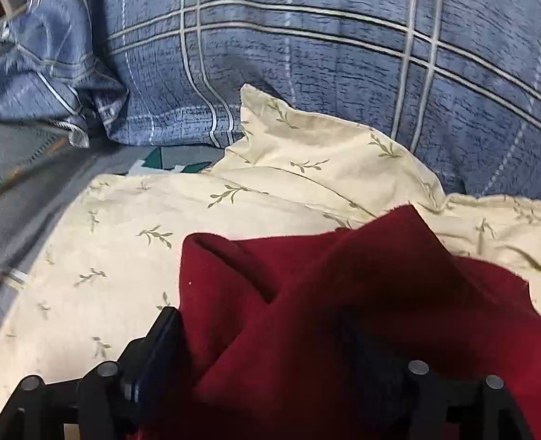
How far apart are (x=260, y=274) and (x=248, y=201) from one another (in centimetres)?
5.9

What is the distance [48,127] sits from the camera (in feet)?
0.700

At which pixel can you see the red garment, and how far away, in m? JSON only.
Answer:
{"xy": [299, 329], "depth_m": 0.096}

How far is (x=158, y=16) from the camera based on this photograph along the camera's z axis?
0.166 m

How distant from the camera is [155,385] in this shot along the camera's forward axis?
0.072 metres

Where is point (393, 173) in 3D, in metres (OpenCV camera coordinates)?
(0.076, -0.029, 0.166)

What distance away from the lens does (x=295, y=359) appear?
0.295 feet

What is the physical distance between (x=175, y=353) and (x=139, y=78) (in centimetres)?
22.3

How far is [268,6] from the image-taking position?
13.8 centimetres

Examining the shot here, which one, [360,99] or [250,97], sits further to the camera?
[250,97]

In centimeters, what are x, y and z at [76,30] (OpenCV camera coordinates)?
(-16.9, -17.4, 17.2)

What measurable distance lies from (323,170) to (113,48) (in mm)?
213

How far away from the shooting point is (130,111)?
0.810 ft

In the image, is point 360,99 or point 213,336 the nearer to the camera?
point 213,336

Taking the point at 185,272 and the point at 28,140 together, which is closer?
the point at 185,272

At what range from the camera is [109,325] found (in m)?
0.133

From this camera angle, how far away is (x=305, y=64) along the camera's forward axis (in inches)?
6.04

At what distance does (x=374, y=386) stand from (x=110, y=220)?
0.186 metres
